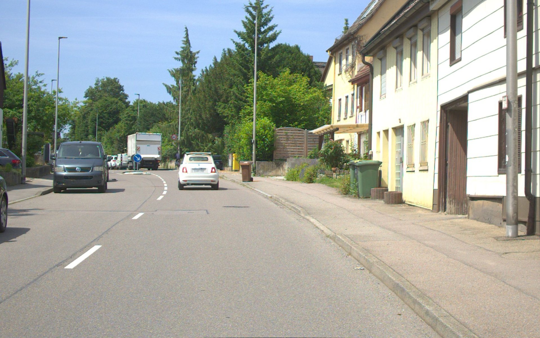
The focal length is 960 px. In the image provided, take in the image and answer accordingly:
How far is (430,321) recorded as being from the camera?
8.71 m

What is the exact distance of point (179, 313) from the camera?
907 cm

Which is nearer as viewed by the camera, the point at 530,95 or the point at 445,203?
the point at 530,95

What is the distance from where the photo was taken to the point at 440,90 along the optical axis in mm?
22501

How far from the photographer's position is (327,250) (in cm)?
1493

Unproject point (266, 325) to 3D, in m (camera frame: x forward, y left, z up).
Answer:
(8.63, 0.02, -1.42)

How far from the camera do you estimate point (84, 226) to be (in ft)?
61.4

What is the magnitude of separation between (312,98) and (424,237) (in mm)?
46187

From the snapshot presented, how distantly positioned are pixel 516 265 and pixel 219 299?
389cm

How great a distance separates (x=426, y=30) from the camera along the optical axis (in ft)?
79.0

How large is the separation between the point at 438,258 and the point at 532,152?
3.60 metres

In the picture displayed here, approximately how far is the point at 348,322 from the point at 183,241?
756cm

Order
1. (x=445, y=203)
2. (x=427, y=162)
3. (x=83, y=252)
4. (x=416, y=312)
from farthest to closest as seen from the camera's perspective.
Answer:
(x=427, y=162) → (x=445, y=203) → (x=83, y=252) → (x=416, y=312)

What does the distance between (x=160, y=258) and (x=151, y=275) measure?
1.81 metres

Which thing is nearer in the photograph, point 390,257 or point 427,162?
point 390,257

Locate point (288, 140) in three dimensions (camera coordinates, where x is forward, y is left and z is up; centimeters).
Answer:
(5765, -120, 151)

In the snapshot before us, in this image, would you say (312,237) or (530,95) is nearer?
(530,95)

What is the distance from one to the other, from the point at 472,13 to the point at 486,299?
36.9 feet

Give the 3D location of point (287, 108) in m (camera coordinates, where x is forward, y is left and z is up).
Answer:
(62.10, -1.24, 3.68)

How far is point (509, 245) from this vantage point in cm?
1377

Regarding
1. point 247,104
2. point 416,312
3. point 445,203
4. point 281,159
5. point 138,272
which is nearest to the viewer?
point 416,312

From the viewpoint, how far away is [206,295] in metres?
10.2

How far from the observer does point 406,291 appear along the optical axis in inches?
399
